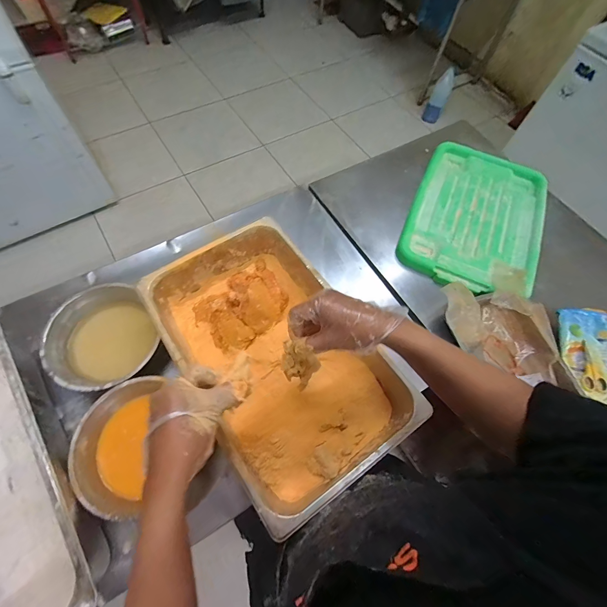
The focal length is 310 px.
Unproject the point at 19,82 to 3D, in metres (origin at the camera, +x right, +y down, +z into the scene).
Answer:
(-1.143, -0.887, 1.249)

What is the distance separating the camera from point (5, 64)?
1185 millimetres

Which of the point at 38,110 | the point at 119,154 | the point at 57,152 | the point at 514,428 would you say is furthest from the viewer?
the point at 119,154

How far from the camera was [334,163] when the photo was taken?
2.264 m

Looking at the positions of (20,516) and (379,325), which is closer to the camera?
(379,325)

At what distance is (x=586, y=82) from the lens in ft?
5.014

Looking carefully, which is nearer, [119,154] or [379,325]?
[379,325]

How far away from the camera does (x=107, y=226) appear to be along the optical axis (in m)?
1.828

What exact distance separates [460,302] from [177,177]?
6.191 ft

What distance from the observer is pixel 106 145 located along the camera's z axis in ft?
7.256

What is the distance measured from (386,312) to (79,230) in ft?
6.616

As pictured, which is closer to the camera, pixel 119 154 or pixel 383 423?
pixel 383 423

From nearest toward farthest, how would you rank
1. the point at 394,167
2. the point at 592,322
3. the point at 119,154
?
the point at 592,322, the point at 394,167, the point at 119,154

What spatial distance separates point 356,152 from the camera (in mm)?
2189

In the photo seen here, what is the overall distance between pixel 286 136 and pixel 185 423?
224.3 cm

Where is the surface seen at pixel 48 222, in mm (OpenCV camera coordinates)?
(-1404, -446, 1705)

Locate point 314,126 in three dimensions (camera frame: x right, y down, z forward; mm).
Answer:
(73, -1226, 2195)

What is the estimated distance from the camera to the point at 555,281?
1.091 m

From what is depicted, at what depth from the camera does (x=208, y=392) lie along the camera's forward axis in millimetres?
384

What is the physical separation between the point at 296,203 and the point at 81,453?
74.3 centimetres

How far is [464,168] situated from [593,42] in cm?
110.9

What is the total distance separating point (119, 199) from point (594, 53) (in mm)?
2457

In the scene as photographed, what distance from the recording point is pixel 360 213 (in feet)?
2.969
